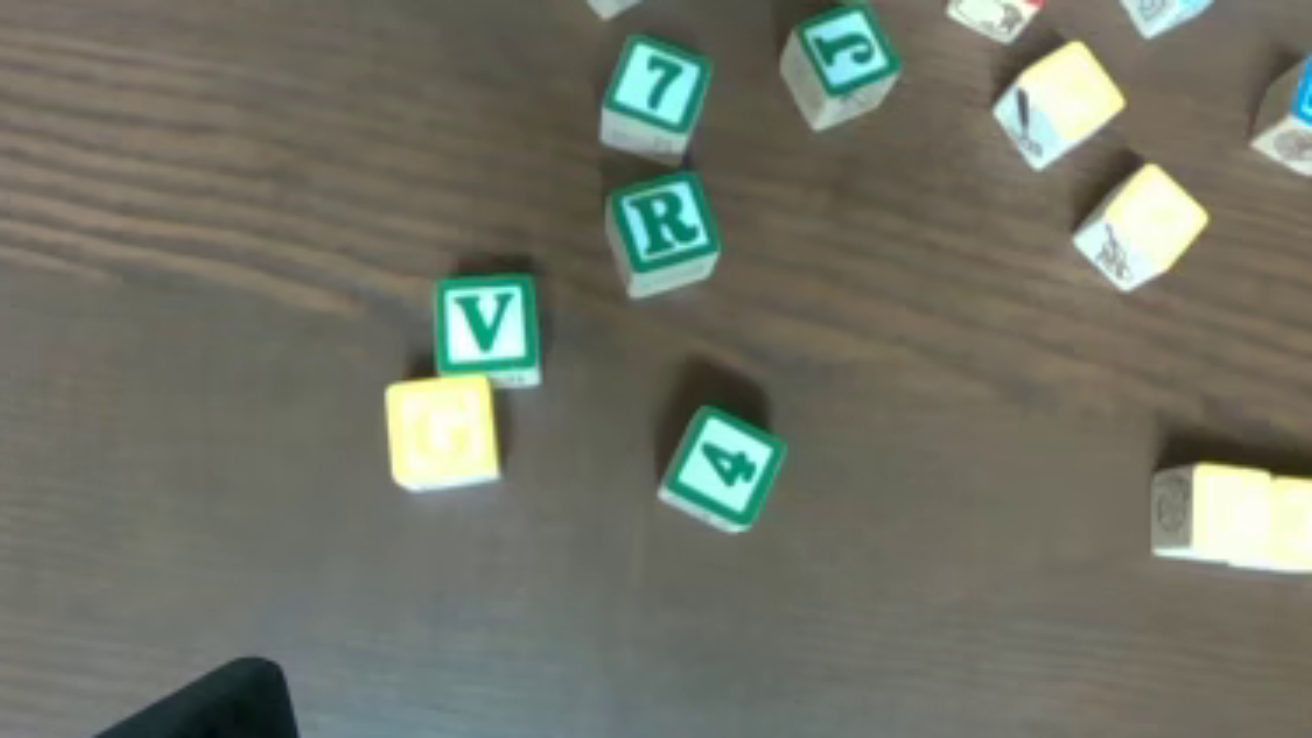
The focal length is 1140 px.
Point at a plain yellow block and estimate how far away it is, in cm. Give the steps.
Position in the image: (439, 407)
Edges: (436, 378), (447, 489)
Span in pixels = √((447 − 436)² + (489 − 378)²) = 112 px
True span ≈ 3.4 cm
Distance = focal length × true span ÷ span in pixels = 1140 × 3.4 ÷ 112 = 34.6 cm
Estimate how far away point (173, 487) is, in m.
0.351
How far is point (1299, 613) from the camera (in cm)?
41.4
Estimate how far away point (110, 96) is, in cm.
37.4
